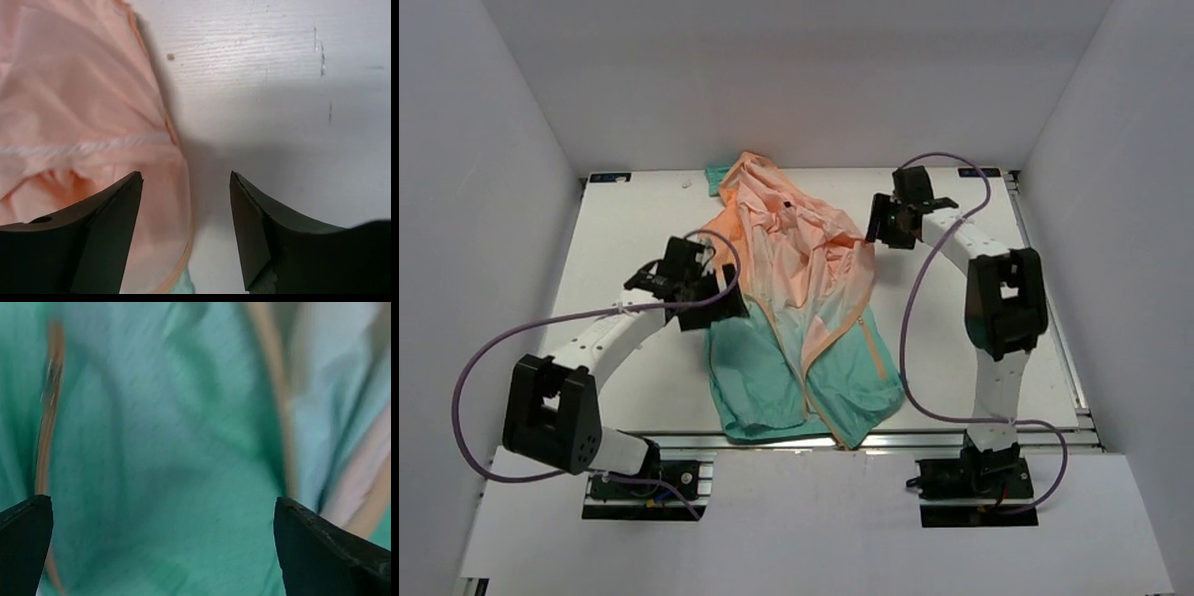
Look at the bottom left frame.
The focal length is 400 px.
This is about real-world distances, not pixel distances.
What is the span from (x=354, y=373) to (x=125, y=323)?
14.0cm

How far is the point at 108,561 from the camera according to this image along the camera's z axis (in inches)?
9.03

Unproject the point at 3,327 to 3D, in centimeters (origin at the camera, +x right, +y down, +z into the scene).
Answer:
(-8.2, -5.1, 16.7)

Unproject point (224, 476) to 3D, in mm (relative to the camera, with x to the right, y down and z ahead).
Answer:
(18, 17, 246)

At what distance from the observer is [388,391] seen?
0.862 ft

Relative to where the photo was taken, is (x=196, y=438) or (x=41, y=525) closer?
(x=41, y=525)

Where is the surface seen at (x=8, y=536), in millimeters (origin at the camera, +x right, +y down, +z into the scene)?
(-53, 25, 110)

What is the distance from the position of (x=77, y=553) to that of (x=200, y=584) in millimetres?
95

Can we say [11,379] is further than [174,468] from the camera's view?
No

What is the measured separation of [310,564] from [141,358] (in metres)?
0.138

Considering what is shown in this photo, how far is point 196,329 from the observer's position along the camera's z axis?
0.691 ft

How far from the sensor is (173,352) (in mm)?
210

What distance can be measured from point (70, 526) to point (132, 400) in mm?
75

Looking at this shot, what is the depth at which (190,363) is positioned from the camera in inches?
8.44

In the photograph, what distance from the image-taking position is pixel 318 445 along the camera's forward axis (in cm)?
27.1

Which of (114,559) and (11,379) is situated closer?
(11,379)

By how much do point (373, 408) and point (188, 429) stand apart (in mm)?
130

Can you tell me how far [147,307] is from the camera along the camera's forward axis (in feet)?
0.655

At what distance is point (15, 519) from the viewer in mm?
115

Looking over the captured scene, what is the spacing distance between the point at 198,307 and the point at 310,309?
2.46 inches

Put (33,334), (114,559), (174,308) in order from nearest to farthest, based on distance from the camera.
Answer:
1. (33,334)
2. (174,308)
3. (114,559)

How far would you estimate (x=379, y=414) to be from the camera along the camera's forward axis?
27.2 centimetres

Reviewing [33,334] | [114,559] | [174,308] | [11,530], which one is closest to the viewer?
[11,530]
